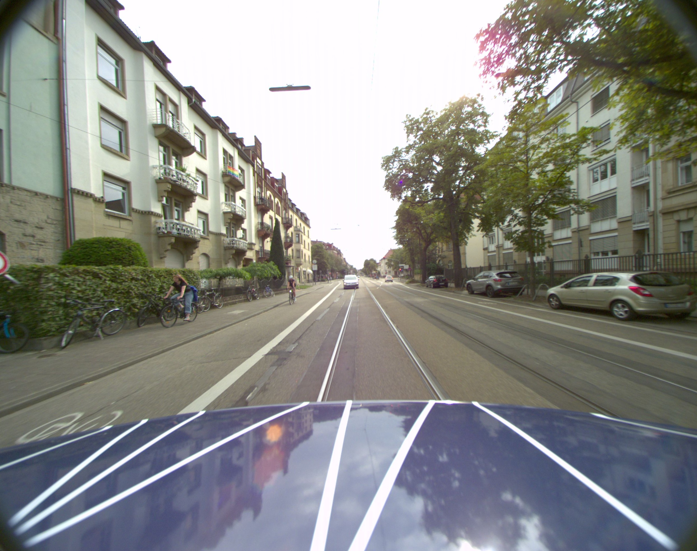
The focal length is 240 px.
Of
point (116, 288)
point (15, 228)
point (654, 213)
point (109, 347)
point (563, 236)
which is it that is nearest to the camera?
point (109, 347)

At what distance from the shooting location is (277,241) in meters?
24.2

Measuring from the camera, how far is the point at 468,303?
12759 mm

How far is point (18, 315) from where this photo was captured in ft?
17.9

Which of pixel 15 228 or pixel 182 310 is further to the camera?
pixel 15 228

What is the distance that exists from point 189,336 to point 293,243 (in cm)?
3953

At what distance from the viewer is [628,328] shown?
6.94 meters

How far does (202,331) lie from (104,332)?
92.0 inches

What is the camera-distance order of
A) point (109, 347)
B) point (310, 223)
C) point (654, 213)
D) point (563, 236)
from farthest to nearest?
point (310, 223) → point (563, 236) → point (654, 213) → point (109, 347)

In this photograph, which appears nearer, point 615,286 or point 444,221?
point 615,286

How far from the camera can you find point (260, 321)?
9.80m

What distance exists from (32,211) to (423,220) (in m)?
25.8

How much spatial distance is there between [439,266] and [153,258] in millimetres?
44965

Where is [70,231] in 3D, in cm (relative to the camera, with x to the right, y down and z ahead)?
(-1261, -212, 1106)

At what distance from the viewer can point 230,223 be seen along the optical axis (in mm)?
24637

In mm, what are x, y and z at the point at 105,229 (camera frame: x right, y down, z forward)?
(-12792, -2544, 12779)

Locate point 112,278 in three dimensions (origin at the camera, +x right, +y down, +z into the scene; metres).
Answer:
(-6.92, 0.00, 7.15)

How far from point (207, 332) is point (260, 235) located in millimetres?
26362

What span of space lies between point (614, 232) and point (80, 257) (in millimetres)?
29976

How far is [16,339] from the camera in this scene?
5560mm

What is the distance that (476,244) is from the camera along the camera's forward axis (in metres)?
44.1

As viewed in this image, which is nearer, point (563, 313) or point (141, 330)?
point (141, 330)

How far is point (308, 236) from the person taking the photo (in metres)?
64.3
